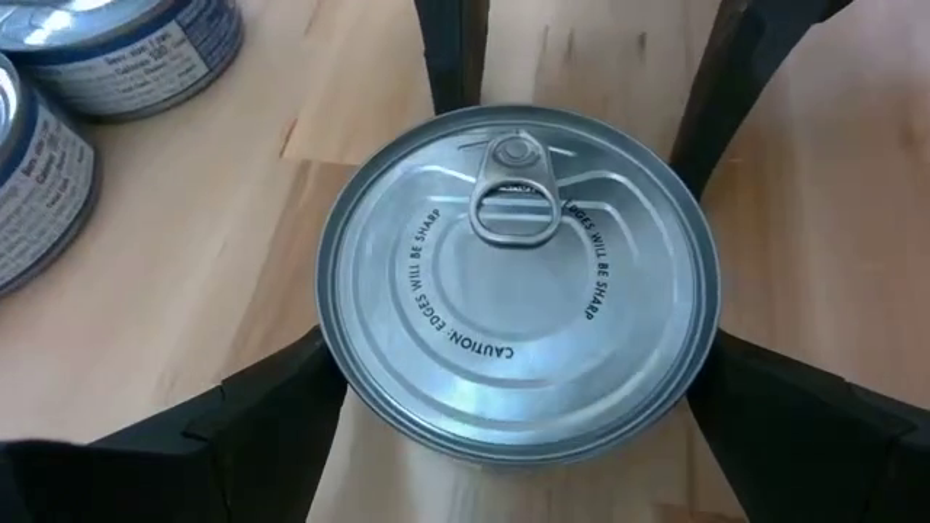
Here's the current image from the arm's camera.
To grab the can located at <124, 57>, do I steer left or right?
left
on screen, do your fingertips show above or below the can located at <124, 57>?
below
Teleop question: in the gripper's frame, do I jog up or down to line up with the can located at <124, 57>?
up
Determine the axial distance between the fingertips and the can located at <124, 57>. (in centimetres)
7.9
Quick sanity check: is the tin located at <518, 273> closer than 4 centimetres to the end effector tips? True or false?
true
